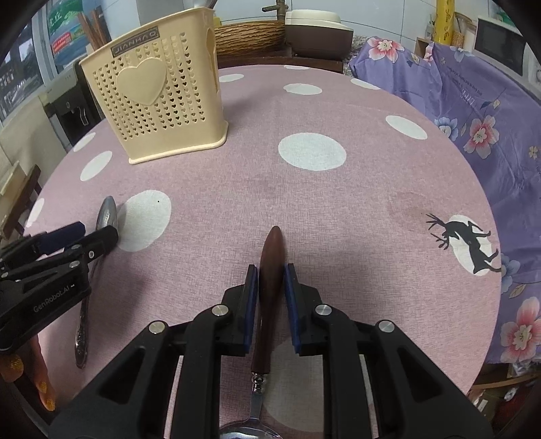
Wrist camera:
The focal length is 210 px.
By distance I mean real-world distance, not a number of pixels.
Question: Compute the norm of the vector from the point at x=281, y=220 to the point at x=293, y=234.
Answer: 16 mm

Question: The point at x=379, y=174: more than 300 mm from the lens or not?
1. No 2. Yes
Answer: 1

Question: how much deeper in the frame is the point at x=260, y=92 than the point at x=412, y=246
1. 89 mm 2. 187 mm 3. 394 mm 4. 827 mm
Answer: 2

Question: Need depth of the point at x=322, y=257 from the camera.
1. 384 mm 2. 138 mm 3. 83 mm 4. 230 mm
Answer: 2

